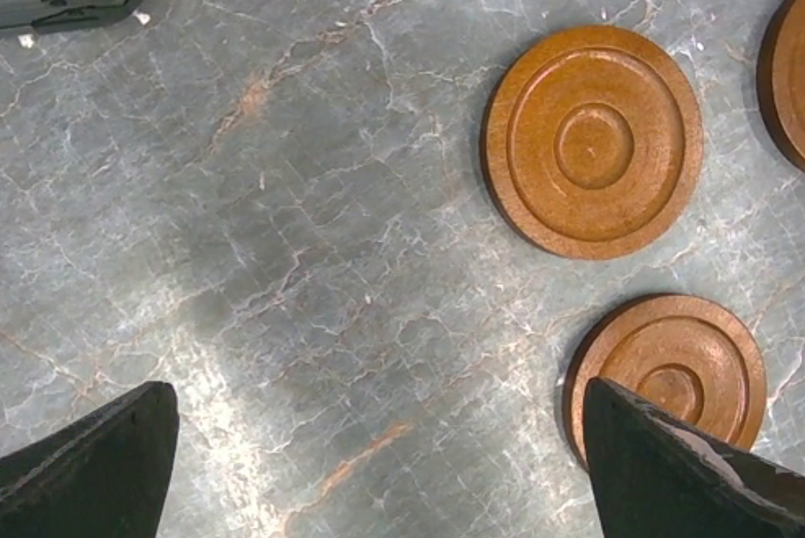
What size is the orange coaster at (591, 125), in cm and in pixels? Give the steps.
True size ≈ 10.8 cm
Edge pixels: (594, 26), (594, 259)
Size in the image = 259 − 26 = 233 px
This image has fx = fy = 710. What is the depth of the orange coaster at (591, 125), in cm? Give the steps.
Depth = focal length × true size ÷ size in the image = 710 × 10.8 ÷ 233 = 32.9 cm
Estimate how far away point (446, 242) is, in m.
0.337
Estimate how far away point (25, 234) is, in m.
0.303
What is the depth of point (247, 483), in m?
0.334
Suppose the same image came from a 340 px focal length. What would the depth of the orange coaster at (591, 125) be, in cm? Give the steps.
Depth = focal length × true size ÷ size in the image = 340 × 10.8 ÷ 233 = 15.8 cm
